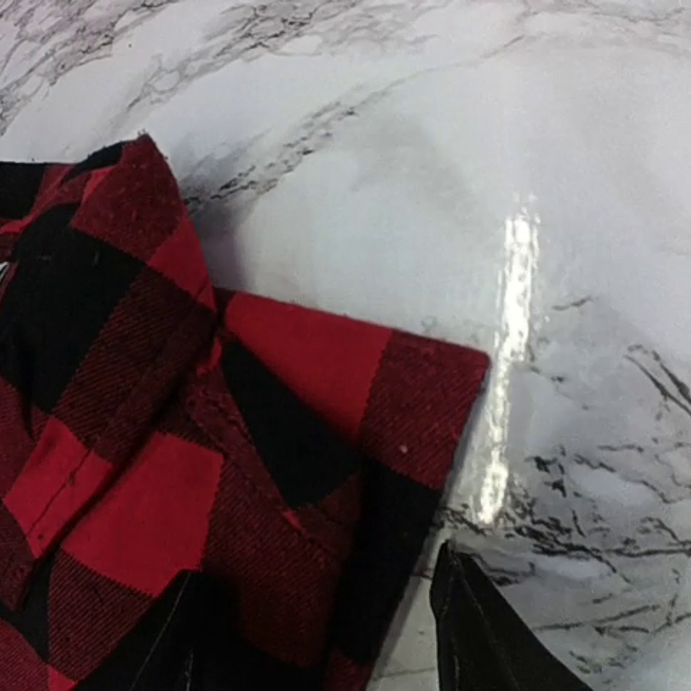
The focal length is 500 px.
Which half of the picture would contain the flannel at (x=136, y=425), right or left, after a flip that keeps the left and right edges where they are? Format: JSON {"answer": "left"}
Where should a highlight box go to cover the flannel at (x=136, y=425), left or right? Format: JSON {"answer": "left"}
